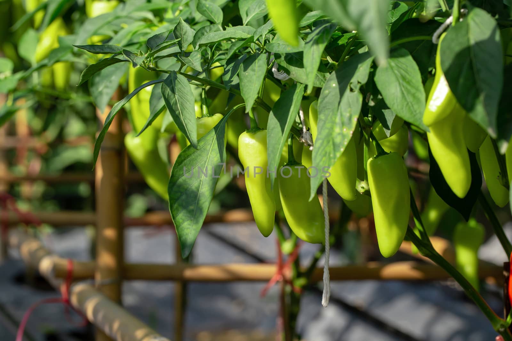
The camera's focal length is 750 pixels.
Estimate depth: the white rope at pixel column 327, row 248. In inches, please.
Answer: 29.5 inches
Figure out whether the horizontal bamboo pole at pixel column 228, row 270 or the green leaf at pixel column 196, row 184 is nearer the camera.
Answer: the green leaf
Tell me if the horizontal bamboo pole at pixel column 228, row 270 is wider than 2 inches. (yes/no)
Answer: no
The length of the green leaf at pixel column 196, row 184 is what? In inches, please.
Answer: 5.6 inches
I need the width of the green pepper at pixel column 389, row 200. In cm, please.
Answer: 3.7 centimeters
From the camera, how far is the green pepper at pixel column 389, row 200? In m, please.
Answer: 0.721 meters
